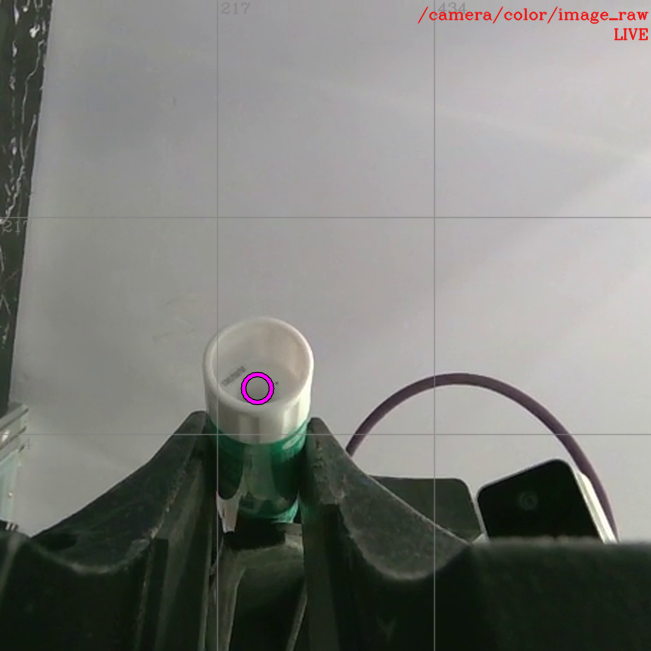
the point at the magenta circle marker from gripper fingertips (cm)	3
